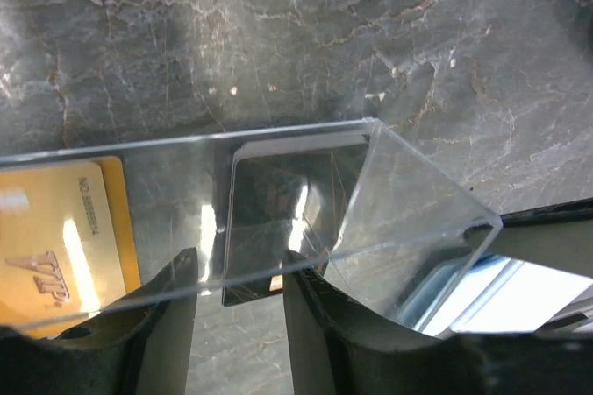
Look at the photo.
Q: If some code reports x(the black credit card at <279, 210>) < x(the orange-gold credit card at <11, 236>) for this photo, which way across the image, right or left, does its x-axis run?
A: left
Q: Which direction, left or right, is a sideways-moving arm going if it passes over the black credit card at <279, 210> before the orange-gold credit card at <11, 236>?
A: left
